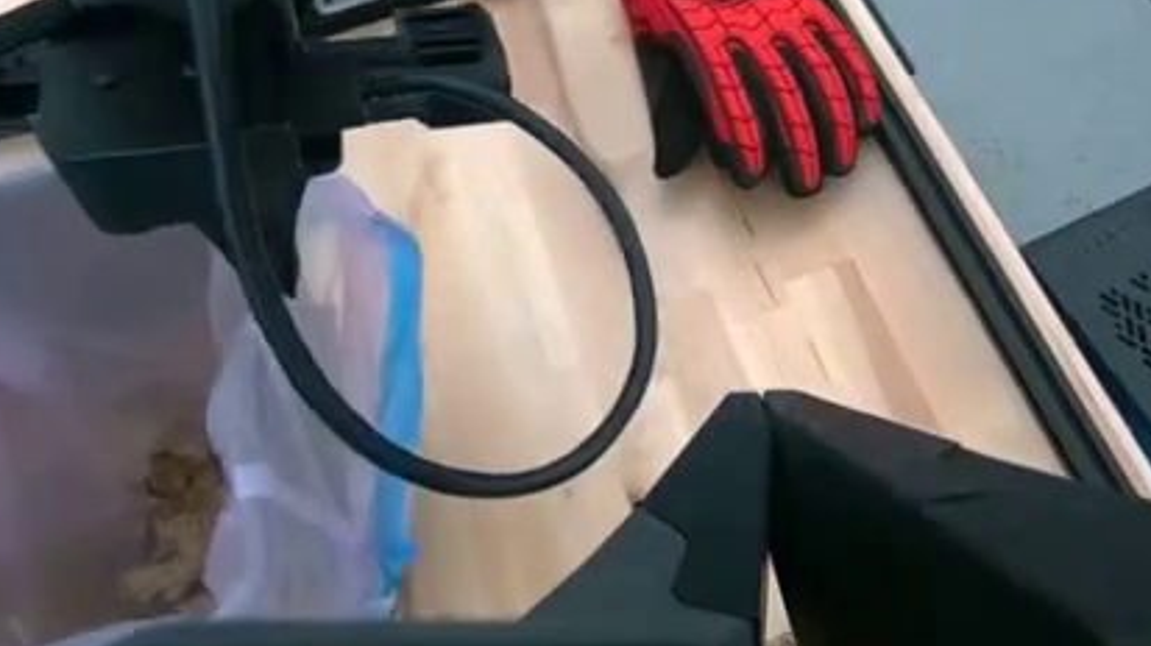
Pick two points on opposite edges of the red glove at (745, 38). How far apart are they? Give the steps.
Real span ~ 13.6 cm
Opposite edges: (638, 61), (838, 19)
Apparent span = sqrt((838 - 638)**2 + (61 - 19)**2) = 204 px
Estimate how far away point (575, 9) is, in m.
0.67
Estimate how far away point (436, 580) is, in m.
0.48
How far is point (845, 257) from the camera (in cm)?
55.9
